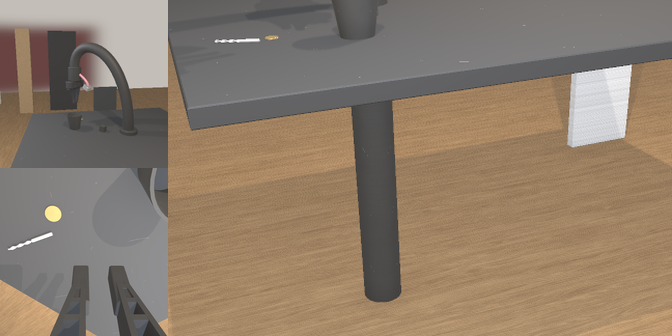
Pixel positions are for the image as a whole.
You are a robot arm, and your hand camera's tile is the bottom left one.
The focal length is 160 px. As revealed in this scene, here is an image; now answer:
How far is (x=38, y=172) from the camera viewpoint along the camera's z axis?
0.606ft

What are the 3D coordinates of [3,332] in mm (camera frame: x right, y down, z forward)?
(-816, 823, 1618)

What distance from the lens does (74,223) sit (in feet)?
0.716

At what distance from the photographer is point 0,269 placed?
264mm

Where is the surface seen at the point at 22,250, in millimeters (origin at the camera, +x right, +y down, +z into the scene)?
(-94, -2, 243)

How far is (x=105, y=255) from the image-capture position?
9.72 inches

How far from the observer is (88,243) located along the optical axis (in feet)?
0.774

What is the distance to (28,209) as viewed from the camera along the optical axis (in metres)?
0.208

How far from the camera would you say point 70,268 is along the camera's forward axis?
26.1 centimetres

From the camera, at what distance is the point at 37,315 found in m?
1.460

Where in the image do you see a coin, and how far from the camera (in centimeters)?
[52, 213], 20.9 centimeters
